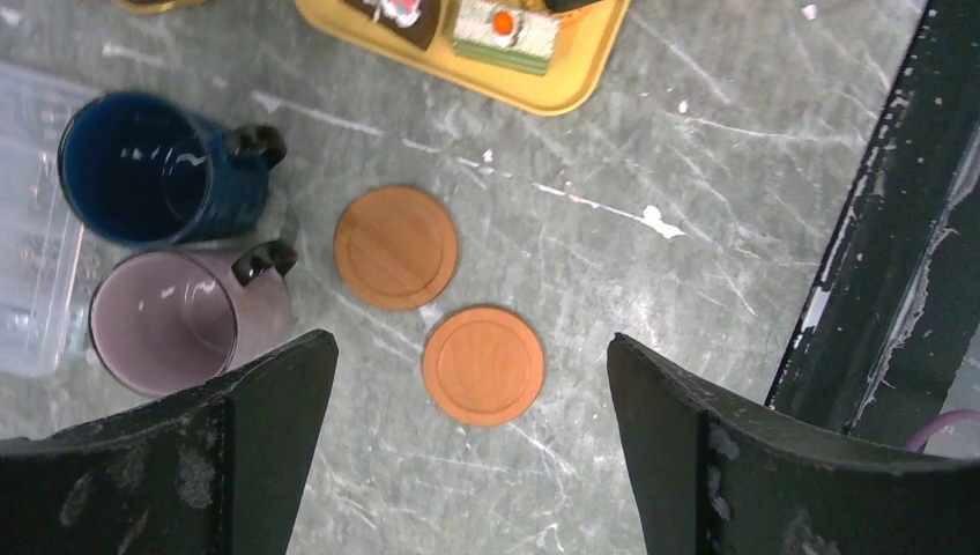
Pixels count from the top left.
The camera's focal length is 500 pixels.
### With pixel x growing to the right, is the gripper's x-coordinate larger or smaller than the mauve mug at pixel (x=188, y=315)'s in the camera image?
larger

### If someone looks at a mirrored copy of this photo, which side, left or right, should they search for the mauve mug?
right

